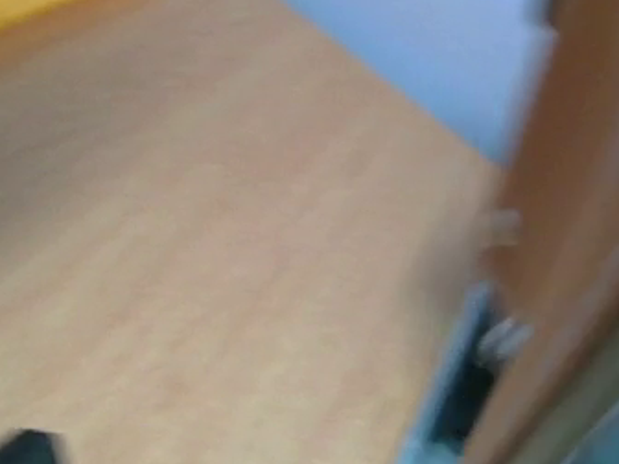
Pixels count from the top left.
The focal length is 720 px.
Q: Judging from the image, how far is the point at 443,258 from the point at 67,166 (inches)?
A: They're about 12.8 inches apart.
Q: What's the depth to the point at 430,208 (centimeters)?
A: Depth: 67.7 centimeters.
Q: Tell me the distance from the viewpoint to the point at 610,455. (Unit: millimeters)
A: I'd say 576 millimeters.
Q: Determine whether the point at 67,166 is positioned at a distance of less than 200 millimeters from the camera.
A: No
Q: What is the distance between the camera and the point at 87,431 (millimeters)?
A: About 394 millimeters.
